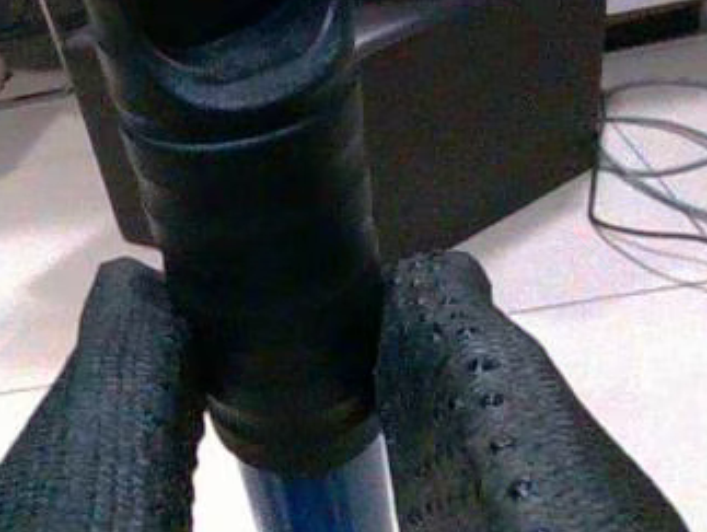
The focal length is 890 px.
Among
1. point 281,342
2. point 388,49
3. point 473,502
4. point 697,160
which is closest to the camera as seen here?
point 473,502

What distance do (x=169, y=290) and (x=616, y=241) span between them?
3.302ft

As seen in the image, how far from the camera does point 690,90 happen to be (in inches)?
50.00

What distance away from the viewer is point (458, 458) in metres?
0.071

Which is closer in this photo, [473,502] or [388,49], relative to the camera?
[473,502]

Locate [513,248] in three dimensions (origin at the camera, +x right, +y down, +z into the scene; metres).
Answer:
(0.181, -0.021, 1.055)

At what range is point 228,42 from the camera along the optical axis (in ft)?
0.251

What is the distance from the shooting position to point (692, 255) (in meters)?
1.023

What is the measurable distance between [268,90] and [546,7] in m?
0.967

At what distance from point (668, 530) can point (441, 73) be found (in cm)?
89.8

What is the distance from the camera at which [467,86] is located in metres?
0.962

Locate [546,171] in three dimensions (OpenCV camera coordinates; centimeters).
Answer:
(23.0, -11.5, 110.9)

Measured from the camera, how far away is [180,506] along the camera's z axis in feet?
0.216

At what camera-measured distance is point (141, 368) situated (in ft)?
0.259

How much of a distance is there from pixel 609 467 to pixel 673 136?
3.943 feet

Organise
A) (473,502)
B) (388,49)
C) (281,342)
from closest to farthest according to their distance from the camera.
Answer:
(473,502) → (281,342) → (388,49)

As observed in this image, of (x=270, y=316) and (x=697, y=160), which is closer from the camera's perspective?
(x=270, y=316)

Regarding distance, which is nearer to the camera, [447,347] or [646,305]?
[447,347]

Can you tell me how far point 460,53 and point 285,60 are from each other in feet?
2.925

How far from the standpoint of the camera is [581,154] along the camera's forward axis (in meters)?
1.133

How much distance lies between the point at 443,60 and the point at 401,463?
34.28 inches

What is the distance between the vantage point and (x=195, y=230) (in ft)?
0.268

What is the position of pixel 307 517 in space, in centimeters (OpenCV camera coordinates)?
(-0.6, 3.3, 11.6)
